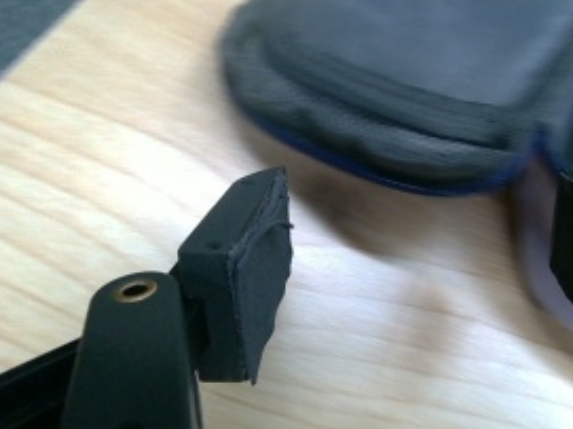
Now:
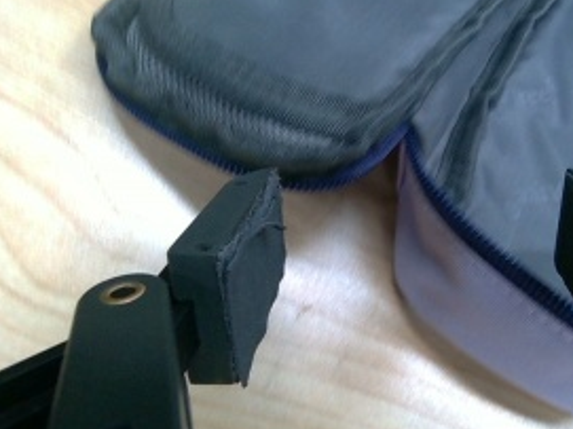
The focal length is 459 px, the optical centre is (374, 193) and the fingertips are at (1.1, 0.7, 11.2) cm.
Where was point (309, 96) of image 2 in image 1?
[440, 103]
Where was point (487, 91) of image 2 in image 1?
out of view
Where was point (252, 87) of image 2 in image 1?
[383, 98]
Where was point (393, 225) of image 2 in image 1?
[514, 226]
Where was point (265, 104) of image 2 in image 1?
[398, 114]
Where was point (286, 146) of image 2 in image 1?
[430, 155]
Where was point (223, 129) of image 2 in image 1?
[361, 142]
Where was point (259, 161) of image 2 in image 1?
[404, 171]
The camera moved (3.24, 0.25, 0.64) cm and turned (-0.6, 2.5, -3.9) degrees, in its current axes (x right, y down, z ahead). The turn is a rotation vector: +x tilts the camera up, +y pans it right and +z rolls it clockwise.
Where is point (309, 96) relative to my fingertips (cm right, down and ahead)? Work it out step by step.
In image 1: (440, 103)
Lens distortion: small
With the camera's turn undone = (440, 103) rotated by (0.6, -2.5, 3.9) degrees = (426, 103)
Shift in x = 426 - 309 = 117 px
Pixels from centre = 426 - 374 = 52 px
Depth = (focal length * move right - pixels from centre * move ahead) / shift = (459 * 3.24 - 52 * 0.64) / 117 = (1487.16 - 33.28) / 117 = 1453.88 / 117 = 12.4 cm
Right of the camera = (x - centre x) * depth / focal length = (309 - 374) * 12.4 / 459 = -1.8 cm
Down from the camera = (y - centre y) * depth / focal length = (96 - 193) * 12.4 / 459 = -2.6 cm
Offset = (right, down, depth) - fingertips = (-1.8, -2.6, 12.4) - (1.1, 0.7, 11.2) = (-2.9, -3.3, 1.2) cm
If I closed now, would that point be between the fingertips? no
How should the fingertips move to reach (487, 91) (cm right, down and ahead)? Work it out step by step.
In image 1: out of view, so can't triangulate
Estimated depth ~ 17.8 cm
Right of the camera = (x - centre x) * depth / focal length = (487 - 374) * 17.8 / 459 = 4.4 cm
Down from the camera = (y - centre y) * depth / focal length = (91 - 193) * 17.8 / 459 = -4.0 cm
Offset = (right, down, depth) - fingertips = (4.4, -4.0, 17.8) - (1.1, 0.7, 11.2) = (3.3, -4.7, 6.6) cm
If I closed now, would that point be between the fingertips? no
